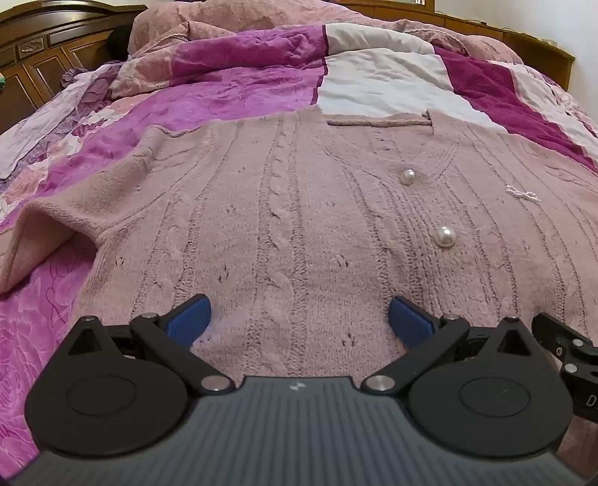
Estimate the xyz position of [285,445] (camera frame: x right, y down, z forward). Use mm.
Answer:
(-2, 38, 40)

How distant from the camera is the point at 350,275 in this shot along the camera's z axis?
148 mm

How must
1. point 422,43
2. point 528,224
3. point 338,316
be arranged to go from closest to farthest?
point 338,316 → point 528,224 → point 422,43

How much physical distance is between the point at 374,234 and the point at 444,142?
0.179 meters

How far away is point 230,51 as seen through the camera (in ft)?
1.798

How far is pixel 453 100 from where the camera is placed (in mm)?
406

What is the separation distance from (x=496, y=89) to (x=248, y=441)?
27.50 inches

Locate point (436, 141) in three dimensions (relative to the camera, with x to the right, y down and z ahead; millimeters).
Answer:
(149, -102, 266)

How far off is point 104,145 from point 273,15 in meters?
0.877

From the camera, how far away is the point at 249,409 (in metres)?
0.050

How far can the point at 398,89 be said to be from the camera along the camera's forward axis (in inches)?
16.64

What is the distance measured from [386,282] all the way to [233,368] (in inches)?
3.52

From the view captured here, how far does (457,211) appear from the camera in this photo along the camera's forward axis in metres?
0.173

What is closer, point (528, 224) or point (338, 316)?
point (338, 316)

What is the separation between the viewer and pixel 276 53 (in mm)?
572

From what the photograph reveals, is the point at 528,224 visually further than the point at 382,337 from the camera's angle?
Yes

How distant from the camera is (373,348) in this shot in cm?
11.9

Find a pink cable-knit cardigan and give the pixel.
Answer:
[299,209]
